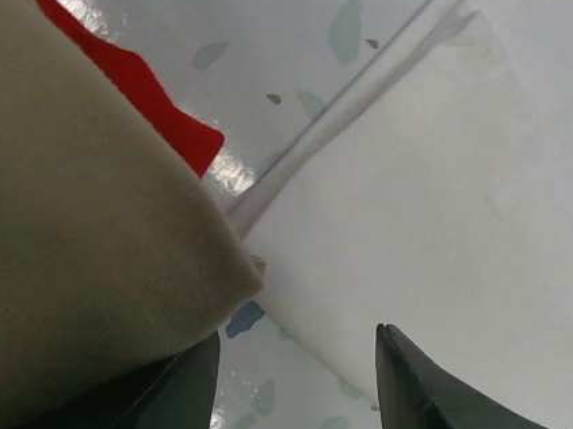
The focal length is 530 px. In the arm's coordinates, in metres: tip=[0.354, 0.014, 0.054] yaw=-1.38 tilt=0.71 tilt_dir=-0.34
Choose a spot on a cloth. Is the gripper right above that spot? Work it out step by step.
Cloth: pixel (426, 223)
Spot straight below the gripper: (247, 285)
Offset right in the image: about 0.076 m
Offset up in the image: about 0.017 m
Image right, in the arm's axes = (cos(yaw), sin(yaw)) = (cos(-1.38), sin(-1.38)) = (0.190, -0.982)
Image up, in the arm's axes = (-sin(yaw), cos(yaw)) = (0.982, 0.190)
Move = offset right * image right + offset up * image up = 0.076 * (0.190, -0.982) + 0.017 * (0.982, 0.190) = (0.031, -0.071) m
New position = tip + move = (0.354, 0.014) + (0.031, -0.071) = (0.385, -0.057) m
Distance to move = sqrt(0.031^2 + (-0.071)^2) = 0.077 m
Lined up (within 0.02 m)? 0.077 >= 0.02, so no
